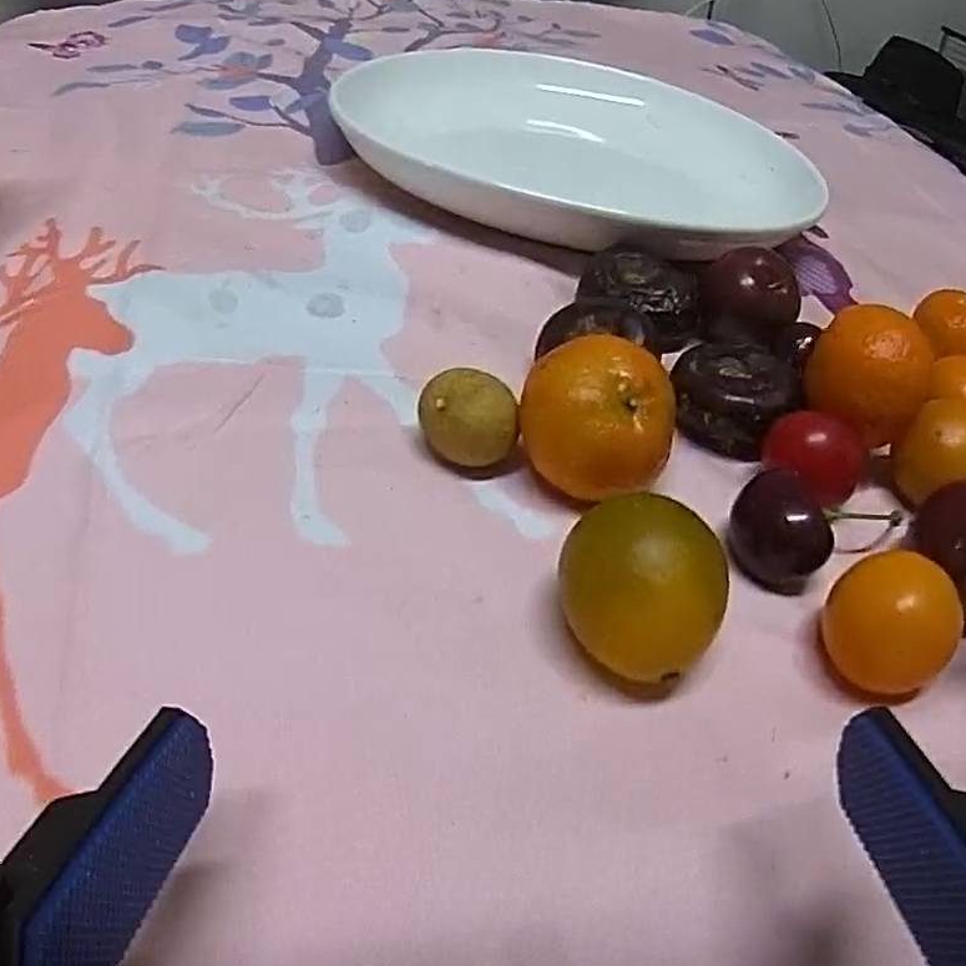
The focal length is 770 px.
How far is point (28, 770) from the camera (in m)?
0.125
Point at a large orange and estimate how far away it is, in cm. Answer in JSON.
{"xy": [597, 406], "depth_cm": 18.6}
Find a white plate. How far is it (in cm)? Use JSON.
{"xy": [542, 147], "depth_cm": 38.7}
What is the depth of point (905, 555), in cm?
16.9
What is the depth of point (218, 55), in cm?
45.8
